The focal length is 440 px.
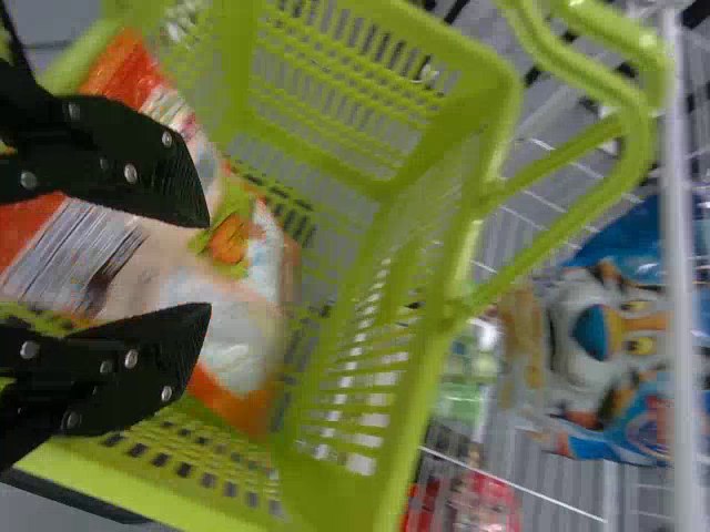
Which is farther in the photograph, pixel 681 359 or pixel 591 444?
pixel 591 444

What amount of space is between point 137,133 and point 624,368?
1.327 ft

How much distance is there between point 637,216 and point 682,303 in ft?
0.84

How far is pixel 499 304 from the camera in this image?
535 millimetres

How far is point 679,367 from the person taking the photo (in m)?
0.20

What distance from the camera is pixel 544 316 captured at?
1.498 ft

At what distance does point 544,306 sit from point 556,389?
89 millimetres

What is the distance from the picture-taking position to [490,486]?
1.673ft

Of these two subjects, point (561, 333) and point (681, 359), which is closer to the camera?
point (681, 359)

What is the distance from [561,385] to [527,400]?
4.2 centimetres

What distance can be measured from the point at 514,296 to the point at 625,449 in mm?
190

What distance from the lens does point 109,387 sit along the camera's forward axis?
0.14 meters

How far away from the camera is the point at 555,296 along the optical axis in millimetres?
455

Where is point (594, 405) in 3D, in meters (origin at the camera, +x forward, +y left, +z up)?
(0.385, -0.208, -0.126)

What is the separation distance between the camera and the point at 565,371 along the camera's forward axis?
413 millimetres

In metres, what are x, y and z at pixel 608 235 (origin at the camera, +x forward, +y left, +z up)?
(0.462, -0.264, 0.030)

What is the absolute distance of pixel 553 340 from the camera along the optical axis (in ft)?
1.43

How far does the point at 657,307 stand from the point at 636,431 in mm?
108

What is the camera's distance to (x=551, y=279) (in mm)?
474

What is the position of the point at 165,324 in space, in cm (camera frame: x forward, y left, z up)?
(16.4, 7.3, -2.3)
